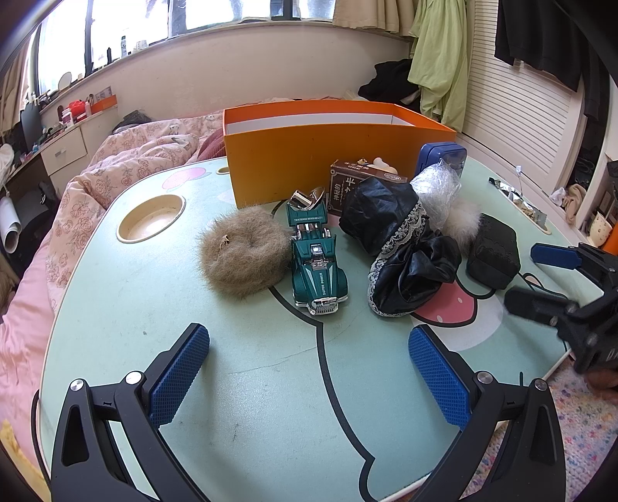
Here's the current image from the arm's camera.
How far does the brown fur scrunchie seen at column 243, row 257 lie from the point of view of this shot in metres? Answer in a sentence.

That's 0.118 meters.

Compared with the spot at column 325, row 260, is the spot at column 360, row 404 closer to the camera? Return a boolean.

True

Which sits further from the lens, the spot at column 390, row 272 or the spot at column 399, row 171? Answer in a sentence.

The spot at column 399, row 171 is the more distant one.

Distance from camera to the spot at column 213, row 213: does it exceed 0.11 meters? Return a boolean.

True

The green toy car seen at column 318, row 267 is how far from the camera in metres? Tell me briefly.

0.121 meters.

